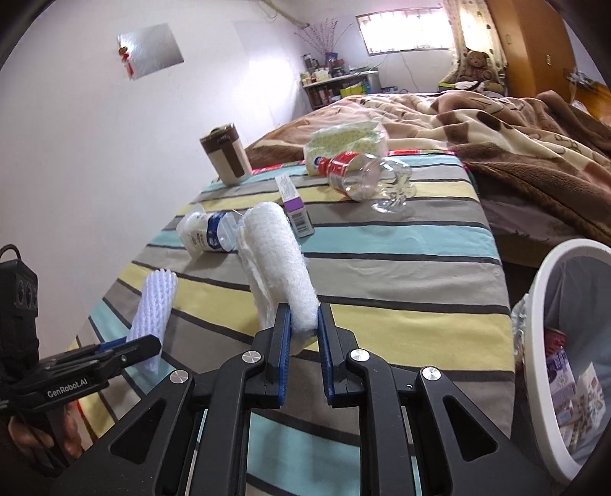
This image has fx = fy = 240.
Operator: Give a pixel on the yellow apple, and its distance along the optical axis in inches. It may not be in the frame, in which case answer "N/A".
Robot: N/A
